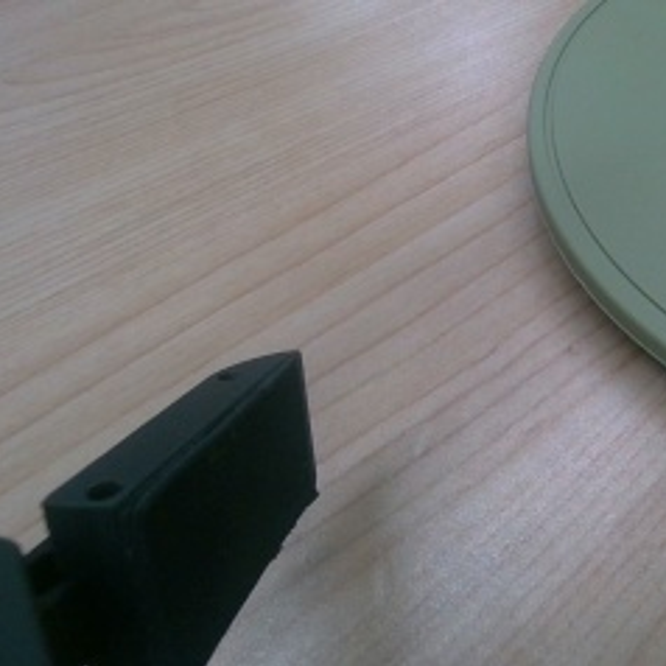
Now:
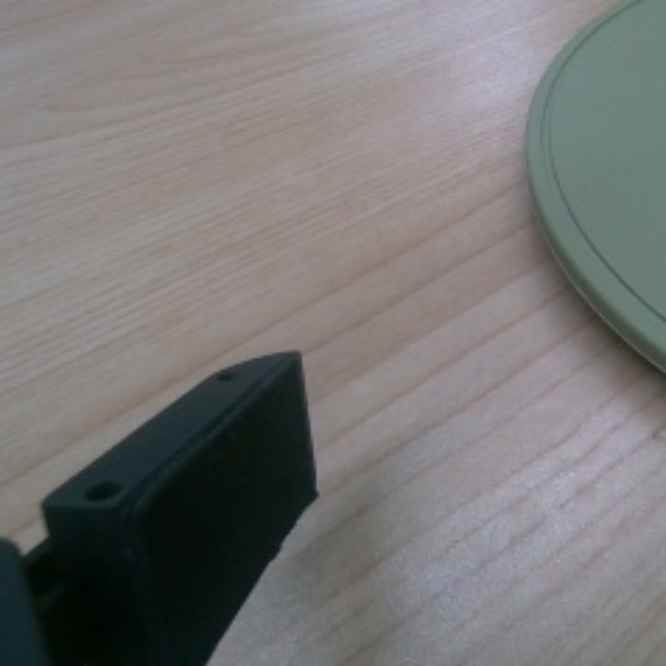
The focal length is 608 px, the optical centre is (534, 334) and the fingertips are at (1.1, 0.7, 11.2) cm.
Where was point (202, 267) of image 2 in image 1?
[153, 220]
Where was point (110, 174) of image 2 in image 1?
[65, 141]
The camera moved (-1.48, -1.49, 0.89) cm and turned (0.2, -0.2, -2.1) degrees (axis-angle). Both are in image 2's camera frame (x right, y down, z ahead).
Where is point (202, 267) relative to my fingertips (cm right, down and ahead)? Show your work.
Match in image 1: (153, 220)
Lens distortion: small
Corrected for the turn = (153, 220) rotated by (-0.2, 0.2, 2.1) degrees = (161, 209)
Shift in y = 209 - 267 = -58 px
Pixels from centre = 209 - 334 = -125 px
Depth = (focal length · move down - pixels from centre · move ahead) / shift = (608 · (-1.49) - (-125) · 0.89) / (-58) = (-905.92 - (-111.25)) / (-58) = -794.67 / (-58) = 13.7 cm
Right of the camera = (x - centre x) · depth / focal length = (202 - 534) · 13.7 / 608 = -7.5 cm
Down from the camera = (y - centre y) · depth / focal length = (267 - 334) · 13.7 / 608 = -1.5 cm
Offset = (right, down, depth) - fingertips = (-7.5, -1.5, 13.7) - (1.1, 0.7, 11.2) = (-8.6, -2.2, 2.5) cm
Between the fingers? no
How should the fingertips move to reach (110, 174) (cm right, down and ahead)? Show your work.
Match in image 1: (65, 141)
Lens distortion: small
Corrected for the turn = (65, 141) rotated by (-0.2, 0.2, 2.1) degrees = (76, 127)
Shift in y = 127 - 174 = -47 px
Pixels from centre = 127 - 334 = -207 px
Depth = (focal length · move down - pixels from centre · move ahead) / shift = (608 · (-1.49) - (-207) · 0.89) / (-47) = (-905.92 - (-184.23)) / (-47) = -721.69 / (-47) = 15.4 cm
Right of the camera ≈ -10.9 cm
Down from the camera ≈ -4.1 cm
Offset = (right, down, depth) - fingertips = (-10.9, -4.1, 15.4) - (1.1, 0.7, 11.2) = (-12.0, -4.8, 4.2) cm
Between the fingers? no
